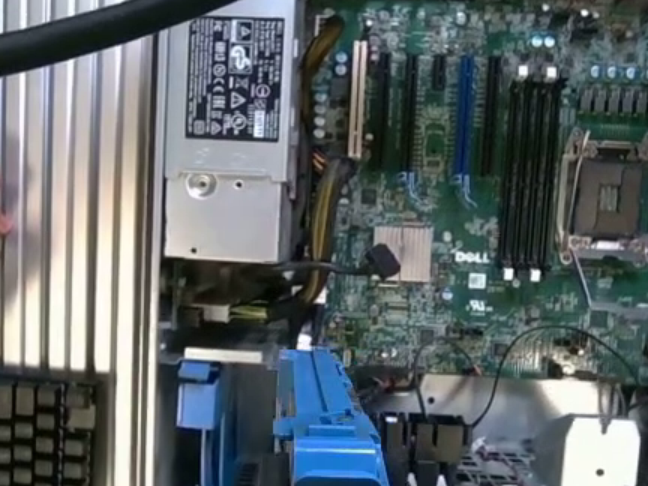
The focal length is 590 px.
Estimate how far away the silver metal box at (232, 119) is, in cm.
31.5
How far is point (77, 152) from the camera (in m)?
0.49
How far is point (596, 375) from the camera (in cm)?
46.4
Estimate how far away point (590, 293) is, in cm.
46.1
